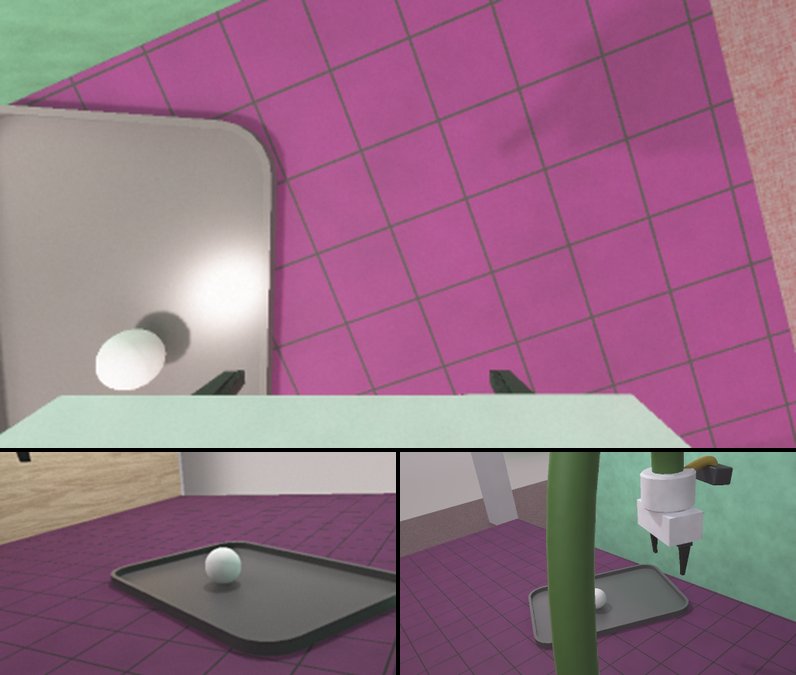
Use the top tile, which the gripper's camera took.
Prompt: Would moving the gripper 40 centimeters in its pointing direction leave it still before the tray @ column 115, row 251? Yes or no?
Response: no

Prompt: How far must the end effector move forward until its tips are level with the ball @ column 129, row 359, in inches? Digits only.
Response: 5.3

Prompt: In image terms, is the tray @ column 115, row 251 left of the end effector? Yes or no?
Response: yes

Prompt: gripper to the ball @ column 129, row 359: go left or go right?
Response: left

